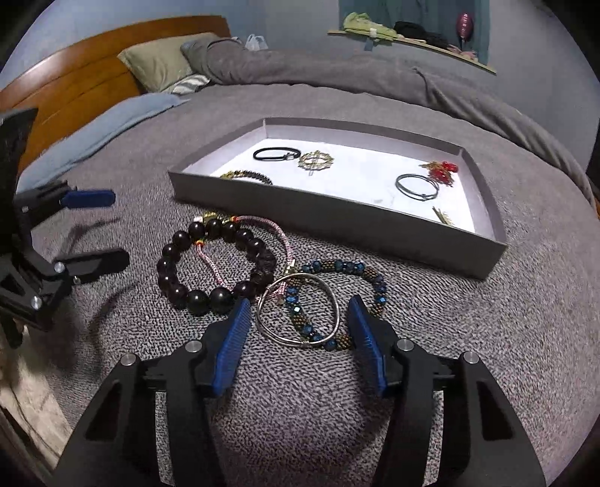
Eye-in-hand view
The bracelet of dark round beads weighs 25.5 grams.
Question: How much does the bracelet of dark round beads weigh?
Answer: 25.5 grams

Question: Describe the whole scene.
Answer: A shallow grey box with a white inside sits on a bed with a grey cover, holding a few pieces of jewelry. Several bracelets, including one of dark beads and a silver ring-shaped one, lie on the cover in front of it. Black gripper jaws with blue tips reach in from the bottom and left, and pillows and a wooden headboard are in the background.

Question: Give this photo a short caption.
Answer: Grippers and jewelry on a bed

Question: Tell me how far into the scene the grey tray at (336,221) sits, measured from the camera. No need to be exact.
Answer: 15 centimeters

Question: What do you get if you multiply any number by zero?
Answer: Any number multiplied by zero gives zero.

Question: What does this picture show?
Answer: It shows black grippers with blue tips near some bracelets and a shallow box of jewelry on a grey bed.

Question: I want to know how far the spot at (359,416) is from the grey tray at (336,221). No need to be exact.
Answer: 12 centimeters

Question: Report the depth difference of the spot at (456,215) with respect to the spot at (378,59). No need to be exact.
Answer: -65 centimeters

